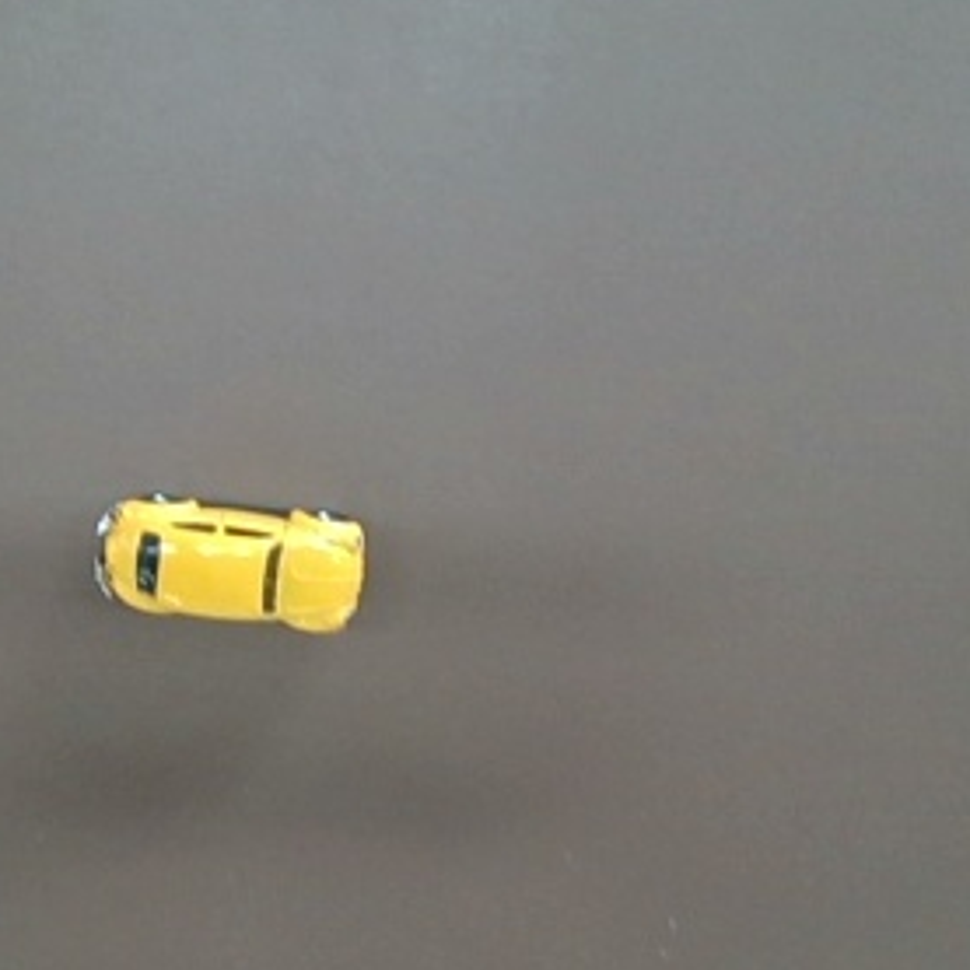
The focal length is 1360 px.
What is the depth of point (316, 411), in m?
0.554
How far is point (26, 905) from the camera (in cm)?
61.4
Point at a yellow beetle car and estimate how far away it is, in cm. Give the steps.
Position in the image: (208, 558)
Edge pixels: (96, 549), (360, 576)
Size in pixels = sqrt((360 - 96)^2 + (576 - 549)^2) = 265 px
Actual size: about 10.9 cm
Distance from the camera = focal length * actual size / size in pixels = 1360 * 10.9 / 265 = 55.9 cm
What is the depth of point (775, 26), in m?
0.514
